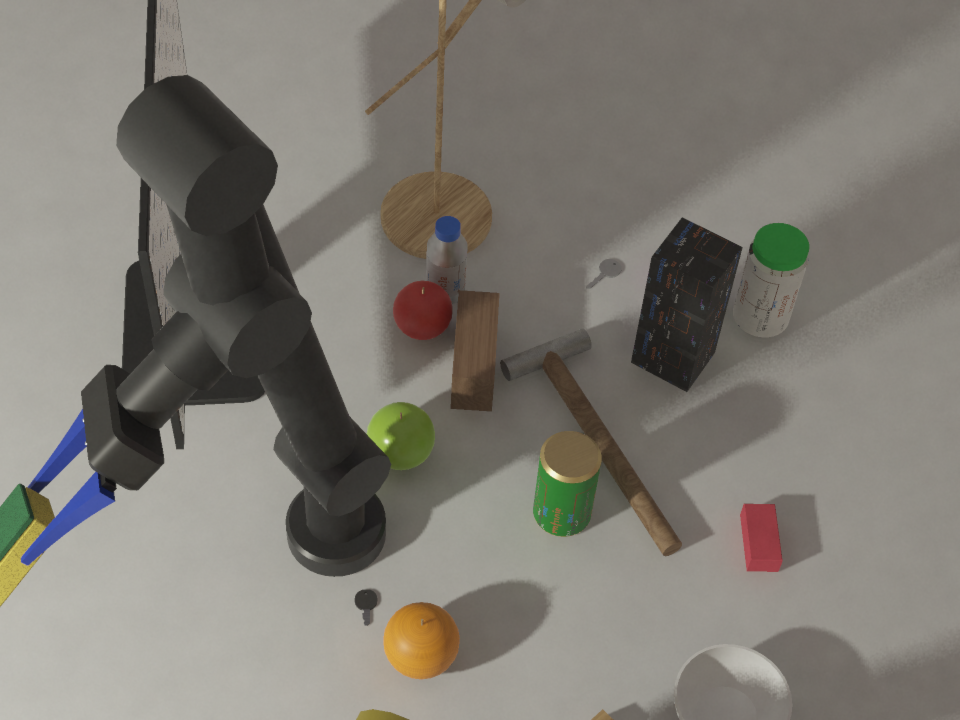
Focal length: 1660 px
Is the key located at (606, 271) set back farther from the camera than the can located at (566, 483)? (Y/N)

Y

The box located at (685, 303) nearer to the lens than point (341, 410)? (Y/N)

N

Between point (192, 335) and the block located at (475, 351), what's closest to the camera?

point (192, 335)

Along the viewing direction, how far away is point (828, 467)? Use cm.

192 centimetres

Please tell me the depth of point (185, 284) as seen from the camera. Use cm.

133 centimetres

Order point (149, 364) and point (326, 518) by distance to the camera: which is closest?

point (149, 364)

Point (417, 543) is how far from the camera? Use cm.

184 centimetres

